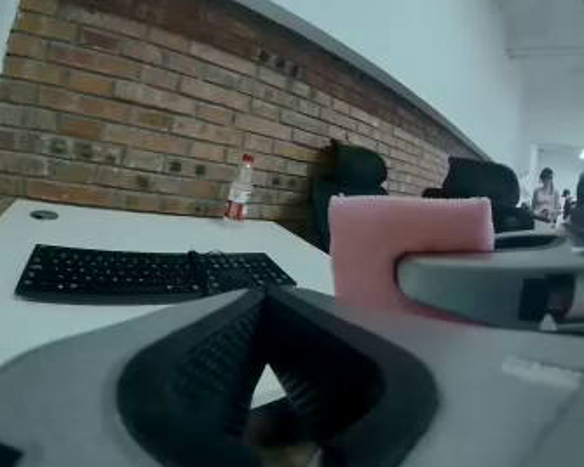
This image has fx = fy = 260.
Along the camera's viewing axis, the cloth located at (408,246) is 14.7 centimetres out.
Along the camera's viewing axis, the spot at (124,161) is 59.8 centimetres out.
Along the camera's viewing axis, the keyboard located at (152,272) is 39.1 centimetres out.
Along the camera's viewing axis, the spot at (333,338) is 8.3 centimetres out.
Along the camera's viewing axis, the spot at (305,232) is 109.8 centimetres out.
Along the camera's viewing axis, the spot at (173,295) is 37.2 centimetres out.
